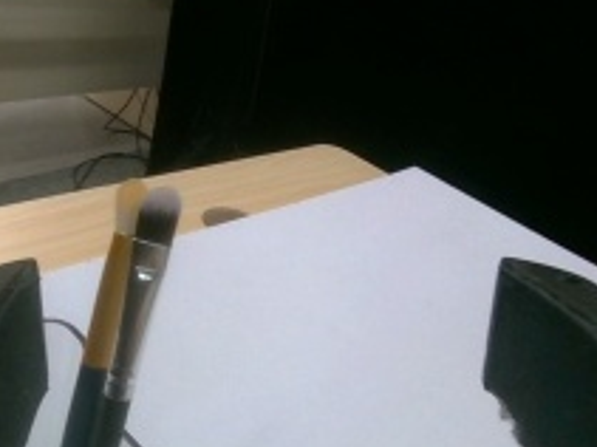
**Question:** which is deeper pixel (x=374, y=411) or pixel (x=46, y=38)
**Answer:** pixel (x=46, y=38)

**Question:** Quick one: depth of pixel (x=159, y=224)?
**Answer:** 0.144m

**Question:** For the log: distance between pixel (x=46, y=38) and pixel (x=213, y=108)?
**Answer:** 0.487m

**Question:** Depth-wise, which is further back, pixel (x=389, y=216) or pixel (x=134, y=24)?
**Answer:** pixel (x=134, y=24)

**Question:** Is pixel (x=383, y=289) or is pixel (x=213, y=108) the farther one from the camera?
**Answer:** pixel (x=213, y=108)

